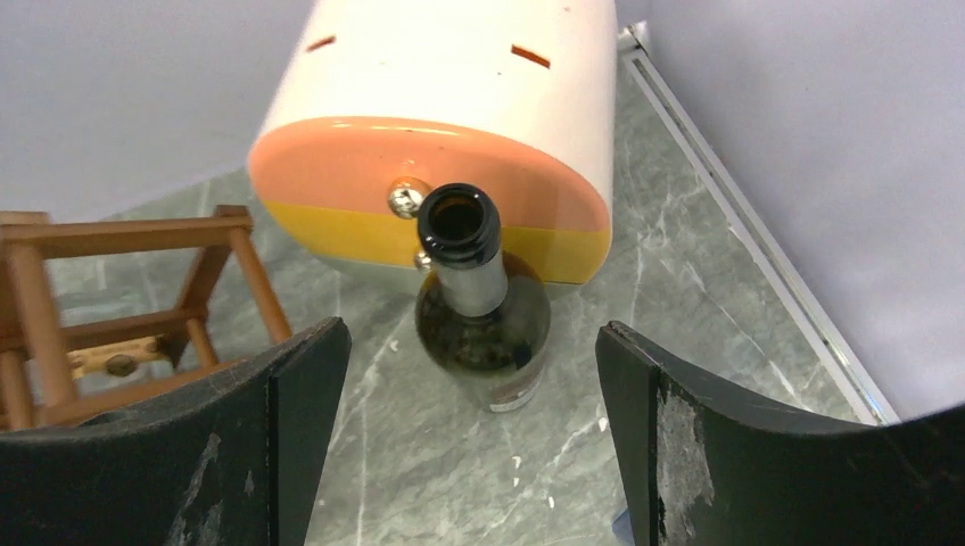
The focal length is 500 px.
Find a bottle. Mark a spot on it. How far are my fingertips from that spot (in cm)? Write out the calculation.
Where the fingertips would meet: pixel (472, 332), depth ≈ 14.9 cm
Bottle: pixel (484, 302), depth ≈ 21.1 cm
Forward = object depth − fingertip depth = 21.1 − 14.9 = 6.2 cm
Right of the fingertips ≈ 0.3 cm
Down from the fingertips ≈ -0.5 cm
Total distance = √(forward² + right² + down²) = √(6.2² + 0.3² + (-0.5)²) = 6.2 cm
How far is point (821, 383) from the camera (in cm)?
41.5
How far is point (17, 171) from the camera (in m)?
0.451
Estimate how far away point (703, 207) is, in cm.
48.2
